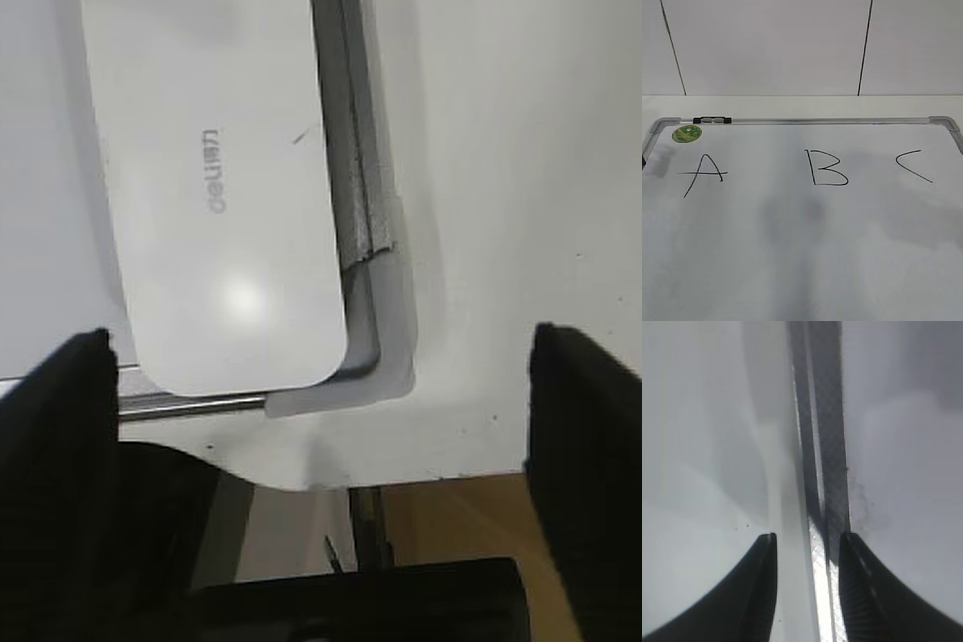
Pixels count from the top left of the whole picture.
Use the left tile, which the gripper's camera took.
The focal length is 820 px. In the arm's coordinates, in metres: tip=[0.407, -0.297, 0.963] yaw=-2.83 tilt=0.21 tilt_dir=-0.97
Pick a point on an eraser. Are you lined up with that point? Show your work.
Eraser: pixel (215, 221)
Where the gripper would land: (334, 217)
Error right in the picture ≈ -0.033 m
Error up in the picture ≈ -0.001 m
Picture right, in the arm's axes = (cos(yaw), sin(yaw)) = (cos(-2.83), sin(-2.83)) = (-0.952, -0.307)
Picture up, in the arm's axes = (-sin(yaw), cos(yaw)) = (0.307, -0.952)
Move = error right · picture right + error up · picture up = -0.033 · (-0.952, -0.307) + (-0.001) · (0.307, -0.952) = (0.031, 0.011) m
Target = tip + move = (0.407, -0.297) + (0.031, 0.011) = (0.438, -0.286) m
Length of the move = √(0.031² + 0.011²) = 0.033 m
Lined up (within 0.02 m)? 0.033 ≥ 0.02, so no
